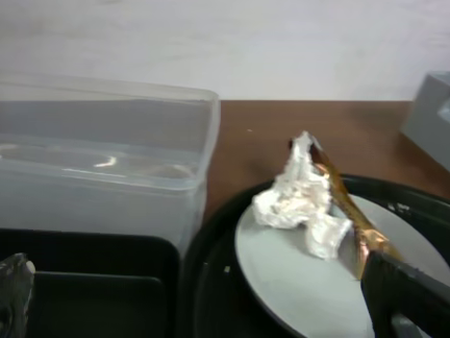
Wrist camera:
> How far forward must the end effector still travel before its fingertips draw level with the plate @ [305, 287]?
Approximately 5.5 in
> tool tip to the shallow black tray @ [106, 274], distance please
Approximately 8.8 in
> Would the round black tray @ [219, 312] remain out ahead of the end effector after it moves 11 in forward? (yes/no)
No
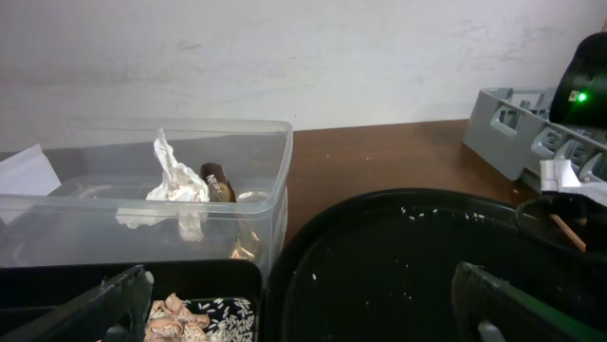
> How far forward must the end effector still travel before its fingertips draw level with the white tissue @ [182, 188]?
Approximately 9.2 in
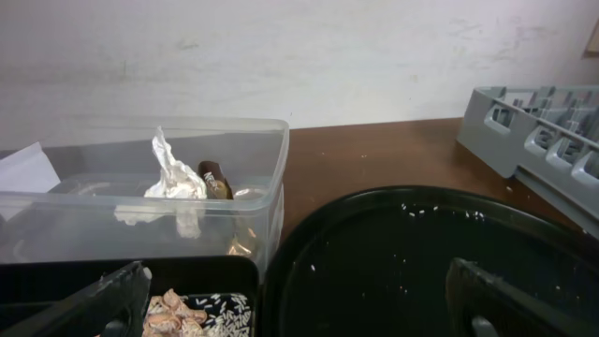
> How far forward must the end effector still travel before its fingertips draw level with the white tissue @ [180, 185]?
Approximately 9.2 in
